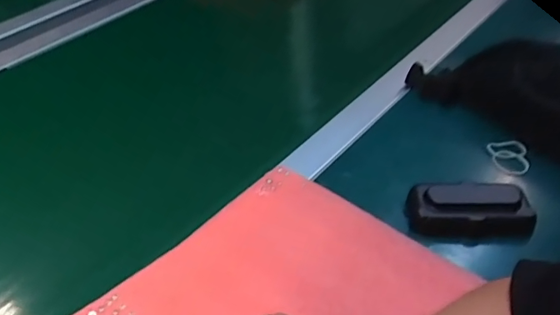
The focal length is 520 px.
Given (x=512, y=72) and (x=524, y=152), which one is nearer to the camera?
(x=524, y=152)

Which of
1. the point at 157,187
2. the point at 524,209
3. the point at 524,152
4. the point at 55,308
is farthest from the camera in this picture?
the point at 157,187

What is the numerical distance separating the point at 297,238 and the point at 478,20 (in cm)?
41.9

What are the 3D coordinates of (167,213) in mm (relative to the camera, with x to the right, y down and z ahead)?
(-353, 176, 1637)

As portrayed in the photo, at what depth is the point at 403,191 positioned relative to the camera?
1.591 feet

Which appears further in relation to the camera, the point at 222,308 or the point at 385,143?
the point at 385,143

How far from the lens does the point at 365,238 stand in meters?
0.443

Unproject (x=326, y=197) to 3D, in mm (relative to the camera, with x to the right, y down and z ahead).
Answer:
(42, 37, 477)

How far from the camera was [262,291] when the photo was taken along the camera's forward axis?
41.7cm

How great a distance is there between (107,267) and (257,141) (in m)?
0.593

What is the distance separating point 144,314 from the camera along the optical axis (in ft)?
1.314

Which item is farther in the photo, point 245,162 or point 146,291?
point 245,162

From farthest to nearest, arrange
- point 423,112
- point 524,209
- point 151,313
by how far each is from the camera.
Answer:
point 423,112
point 524,209
point 151,313

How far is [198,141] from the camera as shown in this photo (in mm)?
1490

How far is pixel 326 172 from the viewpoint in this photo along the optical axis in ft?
1.675

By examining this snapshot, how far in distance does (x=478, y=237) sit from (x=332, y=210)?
0.129m

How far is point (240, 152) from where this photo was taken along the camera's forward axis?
1658 mm

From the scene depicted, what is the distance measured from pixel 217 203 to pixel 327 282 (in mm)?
1363

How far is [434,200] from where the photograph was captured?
0.456 meters

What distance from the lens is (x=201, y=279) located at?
0.420 meters

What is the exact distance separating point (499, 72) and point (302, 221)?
0.305m

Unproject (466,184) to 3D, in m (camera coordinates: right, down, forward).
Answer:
(0.169, 0.025, 0.475)

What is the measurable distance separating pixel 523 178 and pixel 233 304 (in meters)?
0.295
